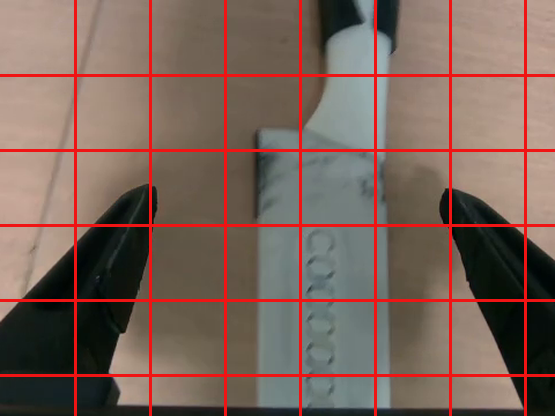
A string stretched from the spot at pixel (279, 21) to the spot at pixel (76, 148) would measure 9.3 cm.
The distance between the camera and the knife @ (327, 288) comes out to 12.7 cm.
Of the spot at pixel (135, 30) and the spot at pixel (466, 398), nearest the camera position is the spot at pixel (466, 398).
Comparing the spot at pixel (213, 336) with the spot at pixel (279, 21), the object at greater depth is the spot at pixel (279, 21).
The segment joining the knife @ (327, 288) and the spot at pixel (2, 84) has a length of 14.1 cm.
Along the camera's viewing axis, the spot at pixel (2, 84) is 14.0 cm out.
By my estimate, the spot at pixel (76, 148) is 13.7 cm from the camera.
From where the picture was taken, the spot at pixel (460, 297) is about 13.5 cm away.
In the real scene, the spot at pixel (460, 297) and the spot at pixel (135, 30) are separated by 15.9 cm, point to point.
